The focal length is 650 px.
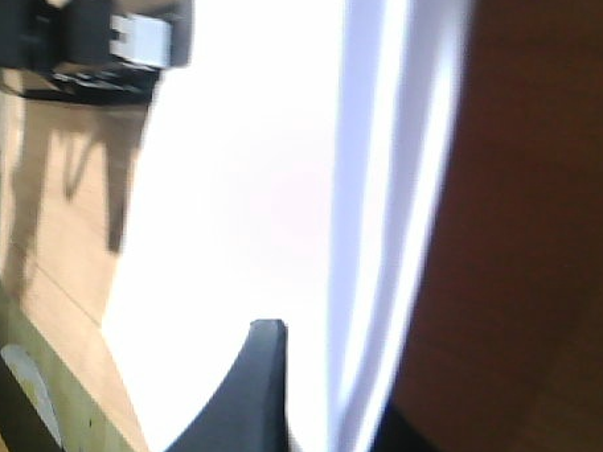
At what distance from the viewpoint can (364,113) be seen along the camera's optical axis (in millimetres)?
164

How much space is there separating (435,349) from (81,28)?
157 mm

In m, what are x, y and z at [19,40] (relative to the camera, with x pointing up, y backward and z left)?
(0.060, -0.207, 0.091)

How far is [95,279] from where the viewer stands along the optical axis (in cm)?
34.1

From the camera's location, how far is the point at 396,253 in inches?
6.23

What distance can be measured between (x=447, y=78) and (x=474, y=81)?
0.029 m

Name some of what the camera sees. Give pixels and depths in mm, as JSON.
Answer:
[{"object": "sheets", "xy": [251, 144], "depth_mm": 224}]

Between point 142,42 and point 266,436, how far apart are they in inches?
7.33

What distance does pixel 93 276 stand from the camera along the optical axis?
344 millimetres

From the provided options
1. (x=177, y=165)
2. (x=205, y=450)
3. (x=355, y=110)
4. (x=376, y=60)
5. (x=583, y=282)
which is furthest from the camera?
(x=177, y=165)

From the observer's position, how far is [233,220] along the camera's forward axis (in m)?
0.231

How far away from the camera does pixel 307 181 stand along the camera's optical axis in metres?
0.228

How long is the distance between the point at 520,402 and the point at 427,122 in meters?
0.072

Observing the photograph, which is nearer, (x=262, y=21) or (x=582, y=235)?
(x=582, y=235)

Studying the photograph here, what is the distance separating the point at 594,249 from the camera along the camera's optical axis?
12.9 centimetres

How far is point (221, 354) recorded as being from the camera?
0.233m

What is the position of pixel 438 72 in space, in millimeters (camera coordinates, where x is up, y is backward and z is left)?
(42, -175, -37)

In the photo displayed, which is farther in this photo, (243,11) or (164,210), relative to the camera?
(164,210)
